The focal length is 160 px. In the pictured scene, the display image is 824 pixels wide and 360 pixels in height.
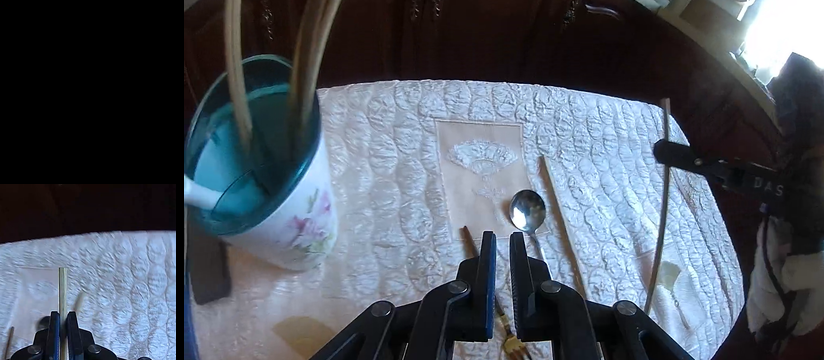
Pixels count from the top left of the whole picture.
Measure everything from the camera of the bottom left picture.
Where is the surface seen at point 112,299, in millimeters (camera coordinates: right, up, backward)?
(40, -43, -258)

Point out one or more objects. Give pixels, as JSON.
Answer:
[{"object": "chopstick", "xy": [62, 288]}]

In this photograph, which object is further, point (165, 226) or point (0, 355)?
point (165, 226)

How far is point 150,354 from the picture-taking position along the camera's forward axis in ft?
0.651

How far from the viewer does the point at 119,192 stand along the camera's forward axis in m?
0.600

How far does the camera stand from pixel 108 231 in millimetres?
759

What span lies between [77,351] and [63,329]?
3.3 centimetres

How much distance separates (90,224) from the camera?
739 millimetres

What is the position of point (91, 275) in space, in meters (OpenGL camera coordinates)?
(0.006, -0.006, -0.272)

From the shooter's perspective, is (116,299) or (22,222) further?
(22,222)

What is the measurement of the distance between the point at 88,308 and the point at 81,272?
60mm

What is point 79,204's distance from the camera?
659 millimetres

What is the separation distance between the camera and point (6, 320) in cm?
26.8

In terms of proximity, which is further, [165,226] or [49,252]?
[165,226]

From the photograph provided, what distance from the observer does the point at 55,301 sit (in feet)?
0.900

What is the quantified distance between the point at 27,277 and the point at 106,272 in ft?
0.492

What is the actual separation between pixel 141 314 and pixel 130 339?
4.0cm

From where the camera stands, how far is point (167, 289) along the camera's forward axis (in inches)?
9.34
